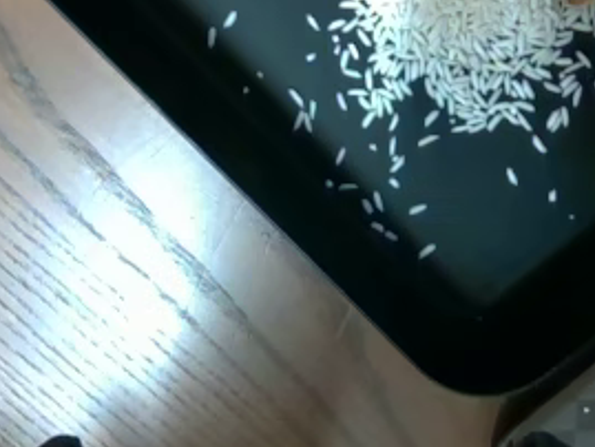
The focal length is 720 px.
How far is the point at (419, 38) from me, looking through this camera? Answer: 8.8 inches.
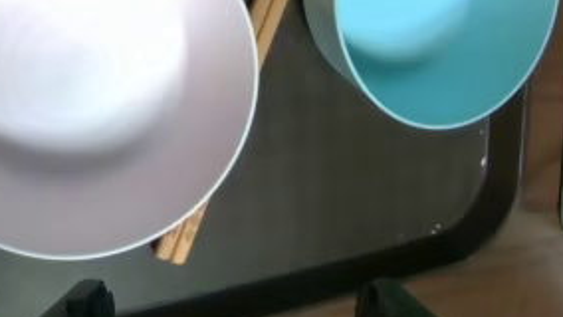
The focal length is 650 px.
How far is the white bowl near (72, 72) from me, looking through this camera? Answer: 9.5 inches.
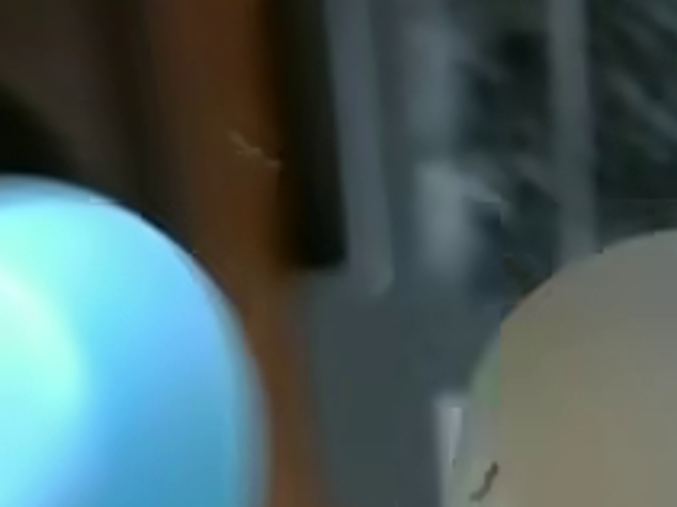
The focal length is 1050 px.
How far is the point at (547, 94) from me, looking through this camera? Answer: 10.9 inches.
